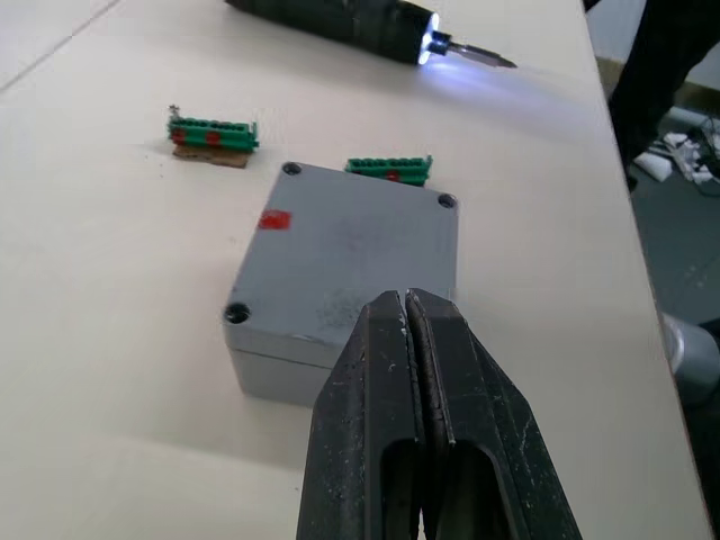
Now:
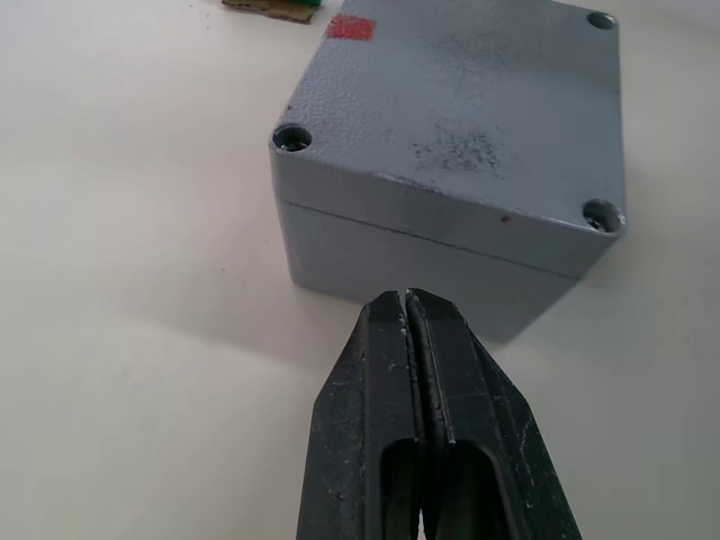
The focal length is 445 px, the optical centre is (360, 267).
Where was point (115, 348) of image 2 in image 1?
[104, 463]
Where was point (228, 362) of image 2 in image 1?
[196, 465]
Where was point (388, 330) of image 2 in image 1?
on the gripper
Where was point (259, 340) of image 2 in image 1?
[219, 444]
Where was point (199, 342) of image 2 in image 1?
[172, 451]
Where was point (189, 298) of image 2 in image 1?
[162, 415]
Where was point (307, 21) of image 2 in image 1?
[243, 166]
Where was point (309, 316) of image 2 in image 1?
[258, 420]
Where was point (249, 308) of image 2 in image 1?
[210, 418]
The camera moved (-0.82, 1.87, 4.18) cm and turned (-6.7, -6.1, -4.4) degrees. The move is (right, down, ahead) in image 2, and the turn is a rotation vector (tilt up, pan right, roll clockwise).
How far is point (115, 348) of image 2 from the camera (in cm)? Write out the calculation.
Match in image 1: (104, 463)
Lens distortion: small
With the camera's turn undone = (104, 463) rotated by (6.7, 6.1, 4.4) degrees = (161, 379)
Disparity in x = 161 - 115 = 46 px
Pixels from centre = 161 - 360 = -199 px
Depth = (focal length × move right - pixels from centre × move ahead) / disparity = (445 × (-0.82) - (-199) × 4.18) / 46 = (-364.9 - (-831.82)) / 46 = 466.92 / 46 = 10.2 cm
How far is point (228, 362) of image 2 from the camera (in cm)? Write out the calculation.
Match in image 1: (196, 465)
Lens distortion: small
With the camera's turn undone = (196, 465) rotated by (6.7, 6.1, 4.4) degrees = (242, 390)
Disparity in y = 390 - 362 = 28 px
Pixels from centre = 390 - 267 = 123 px
Depth = (focal length × move down - pixels from centre × move ahead) / disparity = (445 × 1.87 - 123 × 4.18) / 28 = (832.15 - 514.14) / 28 = 318.01 / 28 = 11.4 cm
